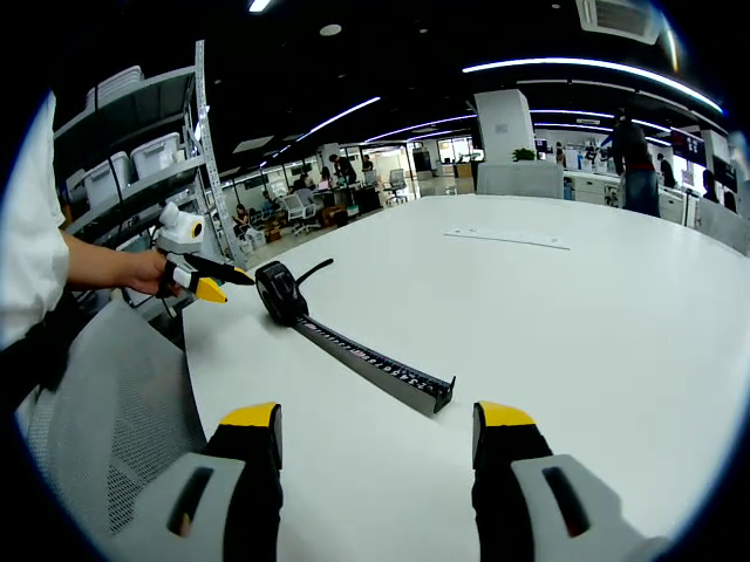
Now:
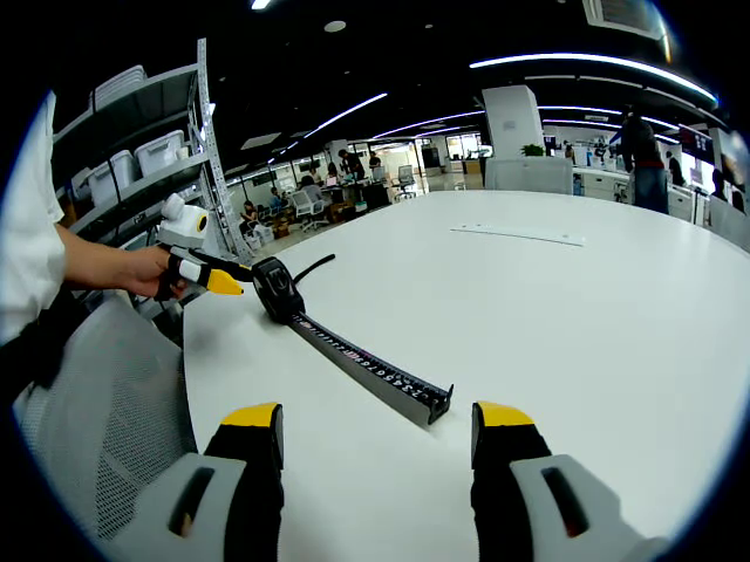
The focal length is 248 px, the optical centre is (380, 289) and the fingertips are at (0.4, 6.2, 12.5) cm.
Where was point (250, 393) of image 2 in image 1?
[258, 392]
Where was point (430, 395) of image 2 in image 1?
[435, 387]
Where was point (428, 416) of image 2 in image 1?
[433, 405]
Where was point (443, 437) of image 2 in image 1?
[447, 423]
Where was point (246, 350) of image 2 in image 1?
[250, 351]
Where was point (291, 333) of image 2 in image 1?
[295, 334]
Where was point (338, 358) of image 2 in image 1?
[344, 357]
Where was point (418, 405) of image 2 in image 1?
[424, 396]
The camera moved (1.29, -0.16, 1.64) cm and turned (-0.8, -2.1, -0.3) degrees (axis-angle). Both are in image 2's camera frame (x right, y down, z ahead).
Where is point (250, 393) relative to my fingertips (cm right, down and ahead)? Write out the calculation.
In image 1: (258, 392)
Lens distortion: too large to triangulate
Depth ≈ 21.3 cm
Right of the camera ≈ -13.4 cm
Down from the camera ≈ 10.8 cm
From the fingertips = (right, down, depth) − fingertips = (-13.4, 10.8, 21.3) − (0.4, 6.2, 12.5) = (-13.8, 4.6, 8.8) cm
Between the fingers? no
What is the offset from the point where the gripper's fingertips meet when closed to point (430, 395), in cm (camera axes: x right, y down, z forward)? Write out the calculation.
In image 1: (435, 387)
Lens distortion: small
Corrected for the turn = (435, 387) rotated by (0.8, 2.1, 0.3) degrees = (444, 384)
Shift in x = 444 − 430 = 14 px
Pixels from centre = 444 − 380 = 64 px
Depth = (focal length × move right − pixels from centre × move ahead) / shift = (248 × 1.29 − 64 × 1.64) / 14 = (319.92 − 104.96) / 14 = 214.96 / 14 = 15.4 cm
Right of the camera ≈ 3.4 cm
Down from the camera ≈ 7.2 cm
From the fingertips = (right, down, depth) − fingertips = (3.4, 7.2, 15.4) − (0.4, 6.2, 12.5) = (3.0, 1.0, 2.9) cm
Between the fingers? no
